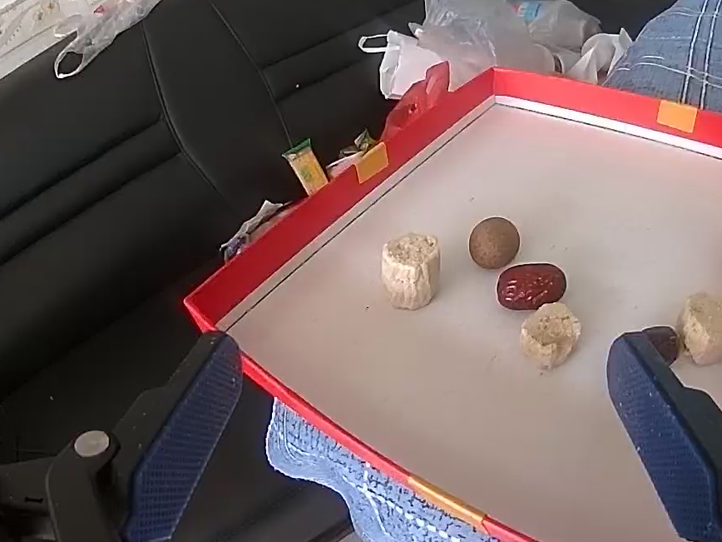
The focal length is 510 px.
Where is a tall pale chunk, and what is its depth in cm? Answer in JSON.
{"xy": [411, 271], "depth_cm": 20.2}
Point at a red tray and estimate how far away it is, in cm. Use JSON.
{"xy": [671, 117], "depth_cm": 29.3}
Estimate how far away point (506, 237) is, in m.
0.221
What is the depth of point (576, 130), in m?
0.324
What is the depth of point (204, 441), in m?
0.085
